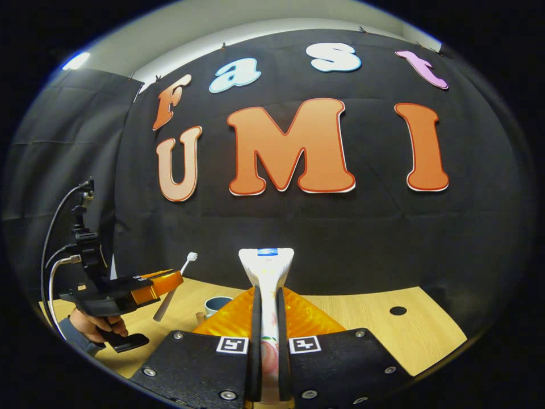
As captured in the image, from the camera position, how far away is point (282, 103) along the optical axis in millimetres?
468

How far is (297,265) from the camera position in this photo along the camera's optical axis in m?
0.51

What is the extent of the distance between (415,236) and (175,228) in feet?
2.75

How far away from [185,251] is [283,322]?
2.251 feet

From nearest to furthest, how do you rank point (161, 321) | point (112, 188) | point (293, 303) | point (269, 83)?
point (293, 303) → point (161, 321) → point (269, 83) → point (112, 188)

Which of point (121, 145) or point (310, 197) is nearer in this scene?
point (310, 197)

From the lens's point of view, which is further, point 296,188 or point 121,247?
point 121,247

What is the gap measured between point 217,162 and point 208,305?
1.557ft

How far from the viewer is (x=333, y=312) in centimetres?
40.3

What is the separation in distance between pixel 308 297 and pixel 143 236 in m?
0.78

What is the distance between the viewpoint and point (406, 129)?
13.65 inches

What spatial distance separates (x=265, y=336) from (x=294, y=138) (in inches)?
19.01

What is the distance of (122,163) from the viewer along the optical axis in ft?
2.19

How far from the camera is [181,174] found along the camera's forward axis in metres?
0.62

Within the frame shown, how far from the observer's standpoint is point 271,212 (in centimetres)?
51.2

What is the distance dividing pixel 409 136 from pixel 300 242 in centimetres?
45.8

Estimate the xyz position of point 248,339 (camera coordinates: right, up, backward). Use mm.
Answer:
(-11, -70, -61)

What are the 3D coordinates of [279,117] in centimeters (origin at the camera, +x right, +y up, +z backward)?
(2.0, 28.4, -47.3)

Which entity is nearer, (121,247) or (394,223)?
(394,223)

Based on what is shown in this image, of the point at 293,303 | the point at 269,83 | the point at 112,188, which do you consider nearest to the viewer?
the point at 293,303

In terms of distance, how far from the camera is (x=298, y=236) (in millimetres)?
495

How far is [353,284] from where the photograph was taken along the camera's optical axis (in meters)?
0.47

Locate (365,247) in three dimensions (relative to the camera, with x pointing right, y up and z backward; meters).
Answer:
(0.252, -0.129, -0.435)
